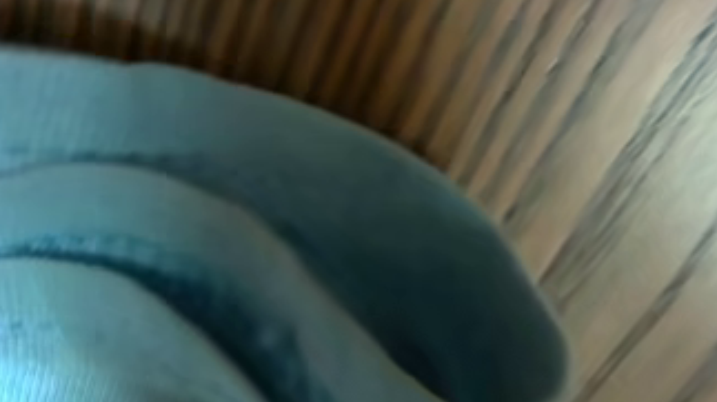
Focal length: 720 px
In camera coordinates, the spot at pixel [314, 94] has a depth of 2.9 inches.
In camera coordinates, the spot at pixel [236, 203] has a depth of 3.1 inches.
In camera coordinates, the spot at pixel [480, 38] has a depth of 2.8 inches.
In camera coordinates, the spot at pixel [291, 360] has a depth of 3.2 inches.
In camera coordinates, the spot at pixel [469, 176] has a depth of 3.1 inches.
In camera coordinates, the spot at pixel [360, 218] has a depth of 3.1 inches.
